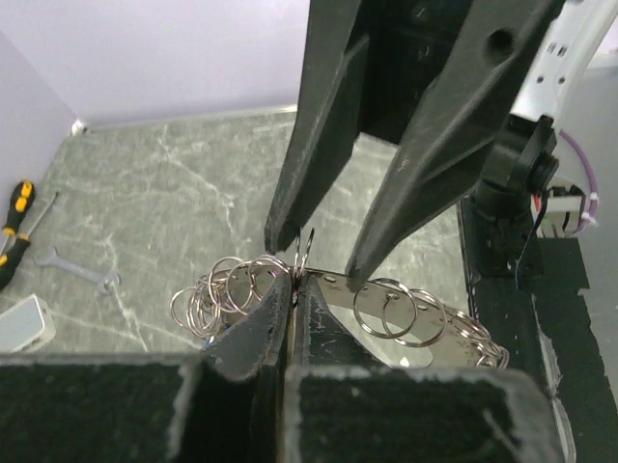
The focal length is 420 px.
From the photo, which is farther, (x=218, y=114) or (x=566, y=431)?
(x=218, y=114)

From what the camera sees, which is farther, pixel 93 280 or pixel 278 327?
pixel 93 280

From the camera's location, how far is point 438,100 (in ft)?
0.396

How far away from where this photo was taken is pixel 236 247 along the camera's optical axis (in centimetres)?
58.0

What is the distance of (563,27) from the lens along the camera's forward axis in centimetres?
37.2

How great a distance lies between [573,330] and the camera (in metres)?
0.423

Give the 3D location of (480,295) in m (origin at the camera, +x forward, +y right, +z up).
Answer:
(0.466, 0.194, -0.073)

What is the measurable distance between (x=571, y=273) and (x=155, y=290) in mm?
513

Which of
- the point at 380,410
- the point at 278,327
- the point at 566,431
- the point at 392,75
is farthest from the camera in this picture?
the point at 566,431

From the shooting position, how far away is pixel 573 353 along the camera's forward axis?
411mm

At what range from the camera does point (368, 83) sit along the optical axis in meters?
0.156

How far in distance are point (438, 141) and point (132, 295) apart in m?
0.541

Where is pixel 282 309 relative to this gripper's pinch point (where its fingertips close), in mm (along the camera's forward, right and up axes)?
(-43, -3, -1)

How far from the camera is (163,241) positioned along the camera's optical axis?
2.007ft

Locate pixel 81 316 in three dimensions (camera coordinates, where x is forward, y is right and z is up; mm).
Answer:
(569, -309, -116)

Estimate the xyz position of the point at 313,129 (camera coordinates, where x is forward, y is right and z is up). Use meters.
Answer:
(0.130, 0.001, 0.032)

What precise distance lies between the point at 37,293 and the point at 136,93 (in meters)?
0.398

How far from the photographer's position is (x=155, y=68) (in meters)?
0.734

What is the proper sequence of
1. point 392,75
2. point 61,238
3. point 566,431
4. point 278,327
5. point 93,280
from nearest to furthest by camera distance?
point 278,327, point 392,75, point 566,431, point 93,280, point 61,238

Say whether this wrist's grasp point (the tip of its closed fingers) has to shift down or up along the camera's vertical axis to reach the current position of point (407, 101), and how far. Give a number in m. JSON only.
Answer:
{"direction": "up", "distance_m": 0.070}

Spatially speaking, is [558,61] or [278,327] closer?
[278,327]

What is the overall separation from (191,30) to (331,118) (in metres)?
0.636

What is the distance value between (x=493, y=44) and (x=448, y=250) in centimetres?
41.6

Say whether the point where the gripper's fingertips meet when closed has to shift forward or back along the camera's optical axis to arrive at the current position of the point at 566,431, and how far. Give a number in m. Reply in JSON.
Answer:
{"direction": "forward", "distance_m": 0.228}

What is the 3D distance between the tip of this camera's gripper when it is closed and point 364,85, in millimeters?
76

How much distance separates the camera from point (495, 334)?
440 millimetres

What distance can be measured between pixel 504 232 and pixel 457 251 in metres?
0.058
